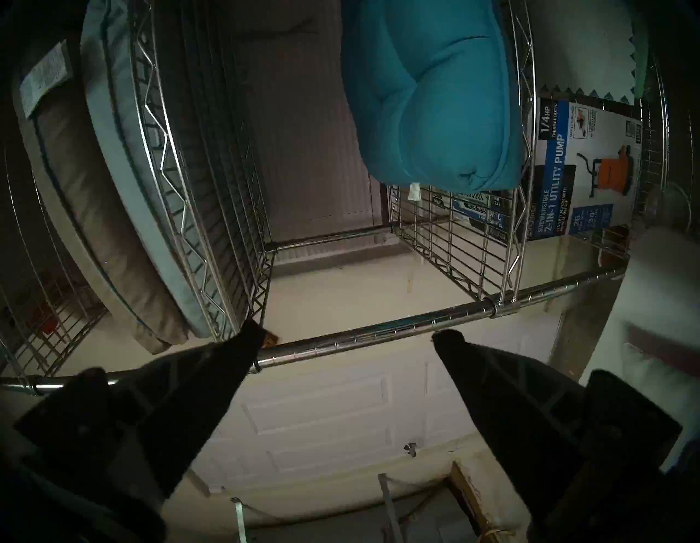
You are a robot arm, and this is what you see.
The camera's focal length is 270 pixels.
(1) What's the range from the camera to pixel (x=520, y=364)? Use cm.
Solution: 7.6 centimeters
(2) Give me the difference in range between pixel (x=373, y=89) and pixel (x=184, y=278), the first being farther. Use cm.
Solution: 9.6 centimeters
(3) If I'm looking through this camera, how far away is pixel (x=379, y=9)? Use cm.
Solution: 30.5 centimeters
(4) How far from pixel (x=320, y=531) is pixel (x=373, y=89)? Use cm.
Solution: 209.2 centimeters
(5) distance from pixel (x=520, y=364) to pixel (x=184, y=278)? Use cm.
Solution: 35.5 centimeters
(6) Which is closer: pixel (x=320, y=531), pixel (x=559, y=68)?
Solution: pixel (x=559, y=68)
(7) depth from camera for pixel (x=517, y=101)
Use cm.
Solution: 23.0 centimeters
